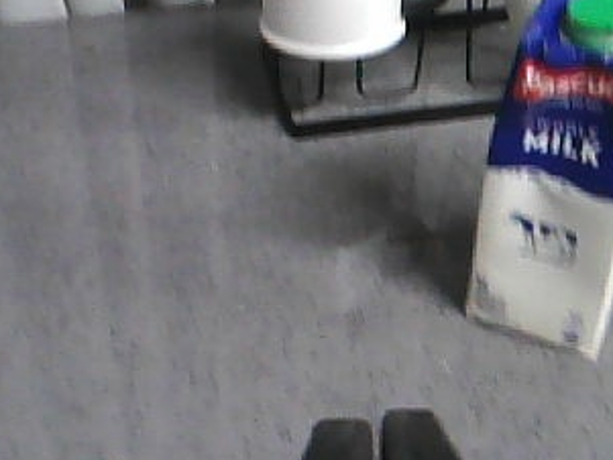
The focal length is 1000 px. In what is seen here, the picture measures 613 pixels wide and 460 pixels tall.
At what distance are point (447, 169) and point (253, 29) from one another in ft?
0.759

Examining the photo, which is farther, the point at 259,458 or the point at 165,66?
the point at 165,66

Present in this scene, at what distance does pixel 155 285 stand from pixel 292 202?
0.349 ft

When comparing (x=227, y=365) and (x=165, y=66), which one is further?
(x=165, y=66)

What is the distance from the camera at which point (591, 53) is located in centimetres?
42.5

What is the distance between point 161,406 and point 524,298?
19.6 cm

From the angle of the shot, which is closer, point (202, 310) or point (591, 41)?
point (591, 41)

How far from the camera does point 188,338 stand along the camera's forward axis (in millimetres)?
549

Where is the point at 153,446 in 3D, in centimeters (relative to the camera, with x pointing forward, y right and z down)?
(49.5, -7.3, 10.5)

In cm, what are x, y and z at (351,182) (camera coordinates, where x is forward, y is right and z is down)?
(65.2, 2.9, -3.1)

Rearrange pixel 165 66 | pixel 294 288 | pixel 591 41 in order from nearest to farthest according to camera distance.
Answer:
1. pixel 591 41
2. pixel 294 288
3. pixel 165 66

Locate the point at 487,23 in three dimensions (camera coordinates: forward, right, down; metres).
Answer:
(0.795, 0.146, -0.167)

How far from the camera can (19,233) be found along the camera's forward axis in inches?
24.33

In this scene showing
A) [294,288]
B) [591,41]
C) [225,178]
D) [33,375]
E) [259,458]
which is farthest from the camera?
[225,178]

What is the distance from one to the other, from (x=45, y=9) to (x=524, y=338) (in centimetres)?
48.5

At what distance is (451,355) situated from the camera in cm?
53.5

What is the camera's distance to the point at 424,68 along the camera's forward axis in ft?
2.448

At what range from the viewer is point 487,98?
71.1 centimetres

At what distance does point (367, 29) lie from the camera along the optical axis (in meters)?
0.621

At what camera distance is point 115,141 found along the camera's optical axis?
69.0 centimetres

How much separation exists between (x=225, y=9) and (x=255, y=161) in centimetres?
21.2

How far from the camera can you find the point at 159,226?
0.622 meters

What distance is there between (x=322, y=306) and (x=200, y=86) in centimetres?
24.7
